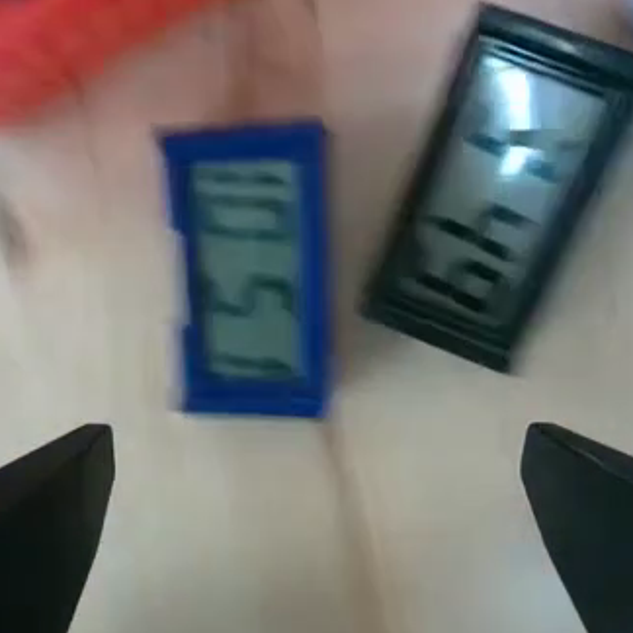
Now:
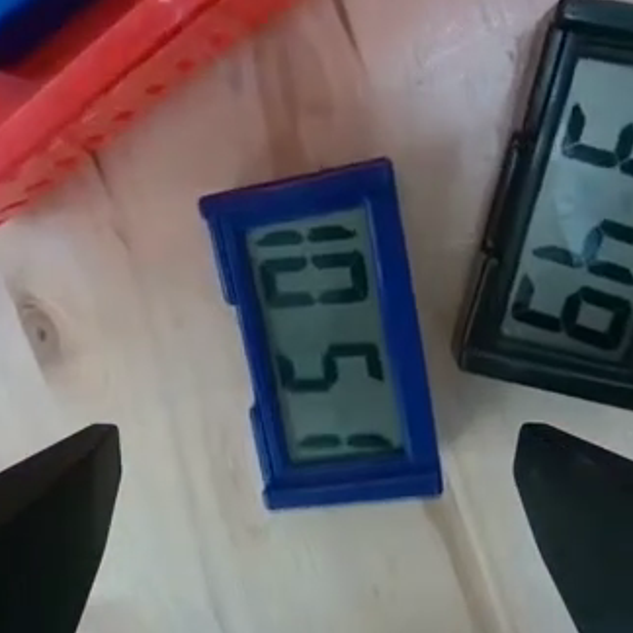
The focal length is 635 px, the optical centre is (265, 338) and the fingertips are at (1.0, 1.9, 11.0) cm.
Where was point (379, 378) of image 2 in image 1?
[290, 312]
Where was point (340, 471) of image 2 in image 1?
[247, 388]
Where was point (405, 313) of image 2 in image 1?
[318, 258]
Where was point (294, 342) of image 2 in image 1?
[223, 271]
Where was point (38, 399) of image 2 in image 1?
[0, 294]
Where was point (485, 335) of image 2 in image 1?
[384, 287]
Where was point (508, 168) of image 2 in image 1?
[425, 146]
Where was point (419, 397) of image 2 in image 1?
[319, 333]
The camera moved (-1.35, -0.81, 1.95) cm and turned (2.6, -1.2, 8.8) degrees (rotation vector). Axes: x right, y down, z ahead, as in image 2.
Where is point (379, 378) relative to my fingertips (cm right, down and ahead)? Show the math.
In image 1: (290, 312)
Lens distortion: small
Corrected for the turn = (290, 312) rotated by (-2.6, 1.2, -8.8) degrees = (301, 336)
Disparity in x = 301 - 379 = -78 px
Pixels from centre = 301 - 265 = 36 px
Depth = (focal length * move right - pixels from centre * move ahead) / disparity = (635 * (-1.35) - 36 * 1.95) / (-78) = (-857.25 - 70.2) / (-78) = -927.45 / (-78) = 11.9 cm
Right of the camera = (x - centre x) * depth / focal length = (379 - 265) * 11.9 / 635 = 2.1 cm
Down from the camera = (y - centre y) * depth / focal length = (378 - 338) * 11.9 / 635 = 0.7 cm
From the fingertips = (right, down, depth) - fingertips = (2.1, 0.7, 11.9) - (1.0, 1.9, 11.0) = (1.1, -1.2, 0.9) cm
Between the fingers? maybe
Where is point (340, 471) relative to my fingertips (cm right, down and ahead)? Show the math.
In image 1: (247, 388)
Lens distortion: small
Corrected for the turn = (247, 388) rotated by (-2.6, 1.2, -8.8) degrees = (270, 418)
Disparity in x = 270 - 340 = -70 px
Pixels from centre = 270 - 265 = 5 px
Depth = (focal length * move right - pixels from centre * move ahead) / disparity = (635 * (-1.35) - 5 * 1.95) / (-70) = (-857.25 - 9.75) / (-70) = -867 / (-70) = 12.4 cm
Right of the camera = (x - centre x) * depth / focal length = (340 - 265) * 12.4 / 635 = 1.5 cm
Down from the camera = (y - centre y) * depth / focal length = (471 - 338) * 12.4 / 635 = 2.6 cm
From the fingertips = (right, down, depth) - fingertips = (1.5, 2.6, 12.4) - (1.0, 1.9, 11.0) = (0.5, 0.7, 1.4) cm
Between the fingers? maybe
